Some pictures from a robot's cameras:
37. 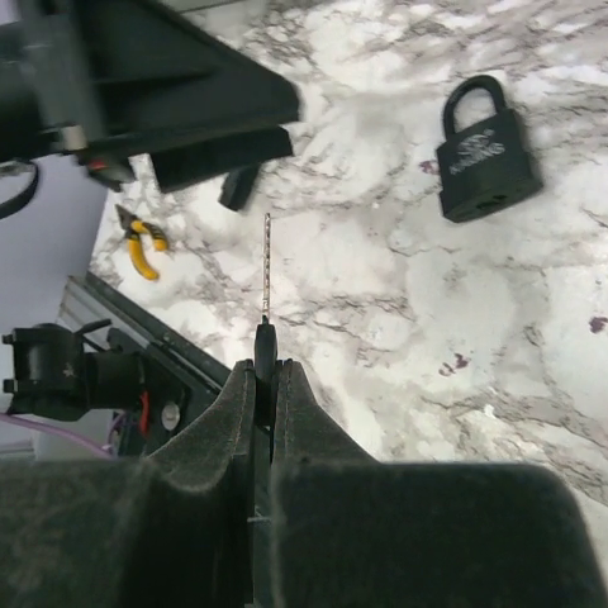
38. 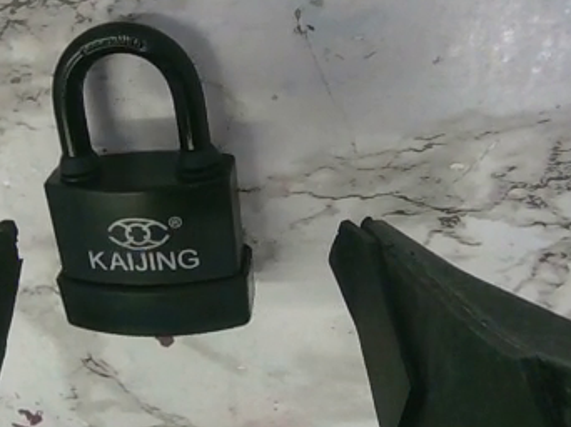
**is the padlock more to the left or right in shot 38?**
left

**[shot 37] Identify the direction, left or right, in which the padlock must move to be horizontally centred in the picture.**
left

